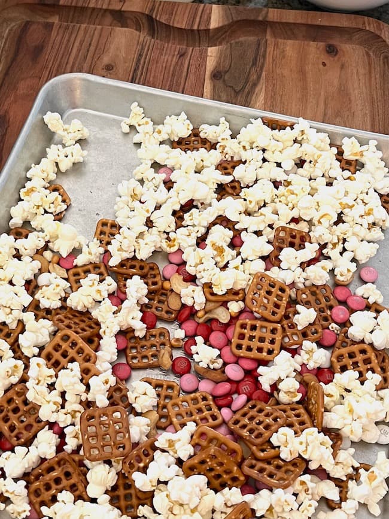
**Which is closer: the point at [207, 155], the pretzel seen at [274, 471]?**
The closer one is the pretzel seen at [274, 471].

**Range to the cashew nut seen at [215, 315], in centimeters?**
Its depth is about 55.2 centimeters.

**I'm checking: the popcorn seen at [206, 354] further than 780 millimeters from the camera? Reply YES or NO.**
NO.

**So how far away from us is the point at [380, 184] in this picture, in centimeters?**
It's roughly 59.9 centimeters from the lens.

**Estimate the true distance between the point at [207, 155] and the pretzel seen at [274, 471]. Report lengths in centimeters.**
My estimate is 20.6 centimeters.

